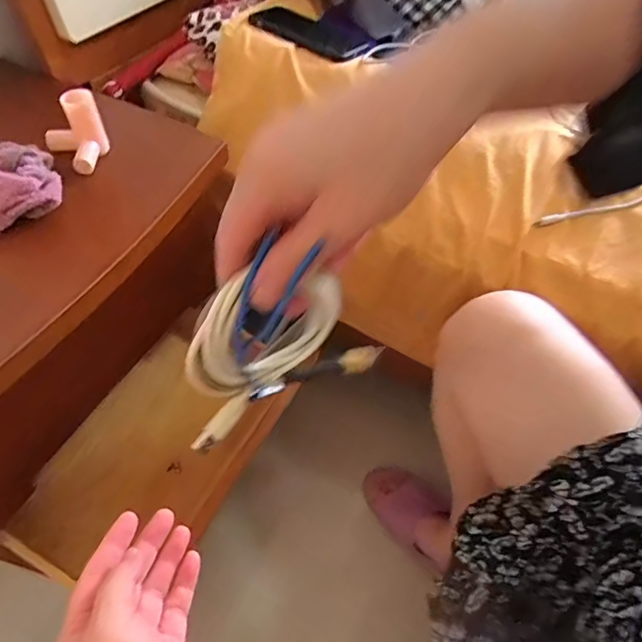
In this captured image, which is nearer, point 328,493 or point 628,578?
point 628,578

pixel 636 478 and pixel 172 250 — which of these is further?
pixel 172 250

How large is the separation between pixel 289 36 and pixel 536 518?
2.019ft

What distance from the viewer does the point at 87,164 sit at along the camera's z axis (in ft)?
1.50

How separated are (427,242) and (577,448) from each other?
10.06 inches

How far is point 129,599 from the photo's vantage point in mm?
245

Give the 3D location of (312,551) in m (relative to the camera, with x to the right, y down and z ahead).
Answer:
(-0.016, 0.403, 0.798)

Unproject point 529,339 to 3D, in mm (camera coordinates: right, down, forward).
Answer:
(191, 17, 436)

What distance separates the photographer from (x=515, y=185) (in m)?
0.52

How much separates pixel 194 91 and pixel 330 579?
787 mm

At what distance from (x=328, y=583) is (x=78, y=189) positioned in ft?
2.31

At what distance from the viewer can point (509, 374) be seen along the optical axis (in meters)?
0.44

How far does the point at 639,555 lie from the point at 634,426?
0.351 feet

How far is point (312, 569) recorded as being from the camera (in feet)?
2.57

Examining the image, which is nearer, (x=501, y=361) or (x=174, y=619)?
(x=174, y=619)

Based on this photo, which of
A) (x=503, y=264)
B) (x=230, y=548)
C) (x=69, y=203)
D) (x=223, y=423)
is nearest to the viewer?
(x=223, y=423)

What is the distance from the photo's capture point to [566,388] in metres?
0.43

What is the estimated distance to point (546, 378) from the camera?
43.0 centimetres

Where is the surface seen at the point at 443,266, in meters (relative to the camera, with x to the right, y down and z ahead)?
(0.137, -0.061, 0.533)

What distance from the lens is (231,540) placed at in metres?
0.77

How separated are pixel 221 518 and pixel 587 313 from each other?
0.63 meters

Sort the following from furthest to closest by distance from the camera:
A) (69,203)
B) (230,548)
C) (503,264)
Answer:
(230,548) > (503,264) > (69,203)

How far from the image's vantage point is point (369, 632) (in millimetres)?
744
